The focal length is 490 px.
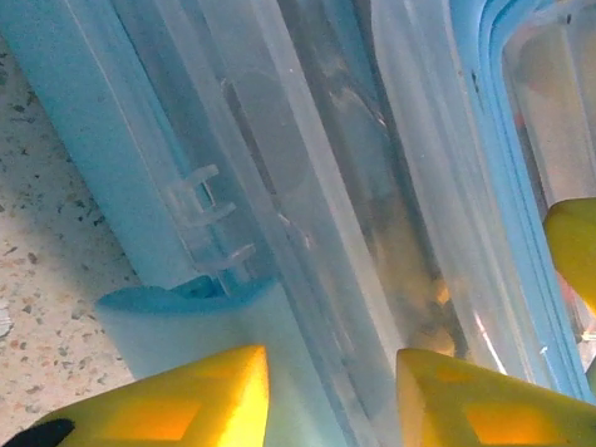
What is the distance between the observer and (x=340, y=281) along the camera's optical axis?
9.9 centimetres

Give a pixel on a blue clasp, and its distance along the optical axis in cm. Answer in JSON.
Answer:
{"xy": [176, 301], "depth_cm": 10.5}

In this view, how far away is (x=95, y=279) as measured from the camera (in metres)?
0.16

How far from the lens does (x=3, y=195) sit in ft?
0.48

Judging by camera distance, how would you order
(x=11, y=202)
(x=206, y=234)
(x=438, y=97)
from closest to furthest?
(x=438, y=97) < (x=206, y=234) < (x=11, y=202)

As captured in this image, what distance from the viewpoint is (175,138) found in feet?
0.33

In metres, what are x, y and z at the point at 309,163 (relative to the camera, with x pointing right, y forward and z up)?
(0.002, 0.091, 0.011)

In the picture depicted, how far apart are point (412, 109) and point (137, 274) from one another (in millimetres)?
114

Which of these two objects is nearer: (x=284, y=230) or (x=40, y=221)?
(x=284, y=230)

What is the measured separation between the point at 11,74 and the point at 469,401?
152 millimetres

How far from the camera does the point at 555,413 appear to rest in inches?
2.55

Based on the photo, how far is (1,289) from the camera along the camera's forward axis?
5.75 inches

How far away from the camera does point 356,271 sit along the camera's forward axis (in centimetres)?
9.8

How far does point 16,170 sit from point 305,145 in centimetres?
10.3

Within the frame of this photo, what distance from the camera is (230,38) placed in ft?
0.29

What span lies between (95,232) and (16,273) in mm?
25

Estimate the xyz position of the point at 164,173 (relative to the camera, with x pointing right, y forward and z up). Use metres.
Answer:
(-0.027, 0.102, 0.010)

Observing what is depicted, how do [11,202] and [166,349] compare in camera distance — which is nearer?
[166,349]
